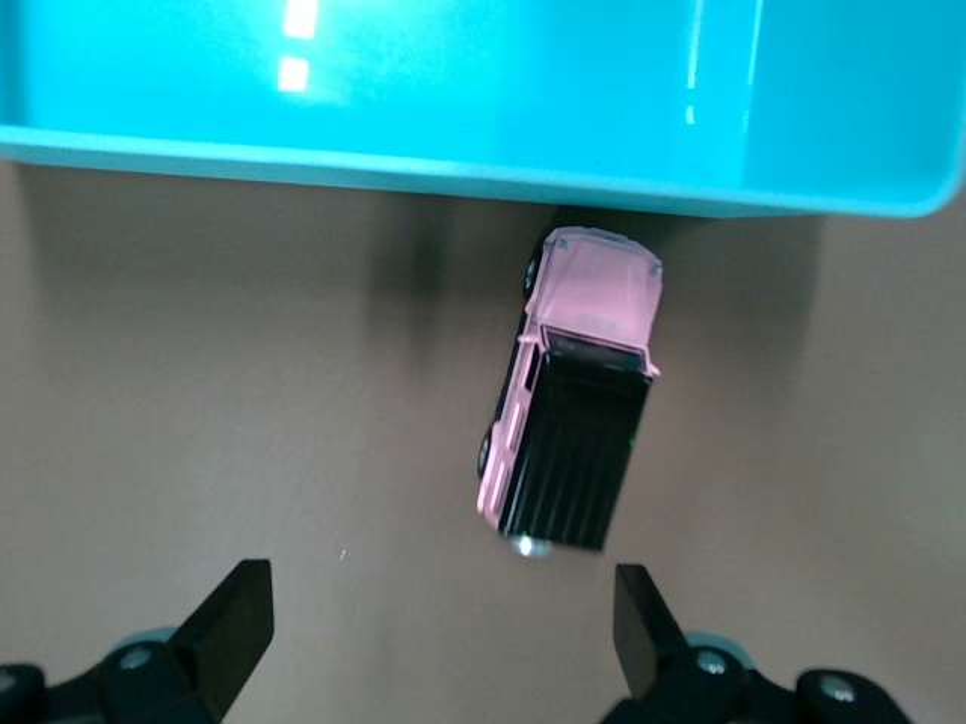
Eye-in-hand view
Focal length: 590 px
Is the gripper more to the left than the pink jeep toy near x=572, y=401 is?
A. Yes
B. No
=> A
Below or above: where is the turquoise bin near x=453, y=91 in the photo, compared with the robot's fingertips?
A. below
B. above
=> B
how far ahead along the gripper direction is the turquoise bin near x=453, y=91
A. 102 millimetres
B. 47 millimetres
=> A
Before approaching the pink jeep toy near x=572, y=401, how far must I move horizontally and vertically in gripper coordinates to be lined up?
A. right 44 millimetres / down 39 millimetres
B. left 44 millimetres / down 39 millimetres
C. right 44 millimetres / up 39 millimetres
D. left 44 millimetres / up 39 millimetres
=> C
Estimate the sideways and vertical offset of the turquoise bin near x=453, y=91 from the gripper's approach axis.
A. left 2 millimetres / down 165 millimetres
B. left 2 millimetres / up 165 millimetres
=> B
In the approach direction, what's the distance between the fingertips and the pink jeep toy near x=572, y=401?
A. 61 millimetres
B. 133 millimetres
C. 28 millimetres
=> A
